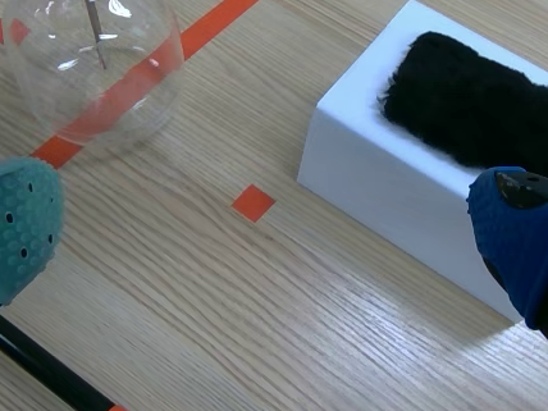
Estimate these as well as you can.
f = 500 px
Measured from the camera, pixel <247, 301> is 28.2 centimetres away.
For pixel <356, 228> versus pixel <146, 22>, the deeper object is pixel <356, 228>.
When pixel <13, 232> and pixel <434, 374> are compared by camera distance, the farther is pixel <434, 374>.
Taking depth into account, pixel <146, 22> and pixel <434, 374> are 24.2 centimetres apart.
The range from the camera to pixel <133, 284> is 28.1 centimetres.
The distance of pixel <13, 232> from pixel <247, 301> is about 19.5 centimetres.
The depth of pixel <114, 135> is 29.7 centimetres.
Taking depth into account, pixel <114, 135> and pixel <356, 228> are 15.4 centimetres apart.
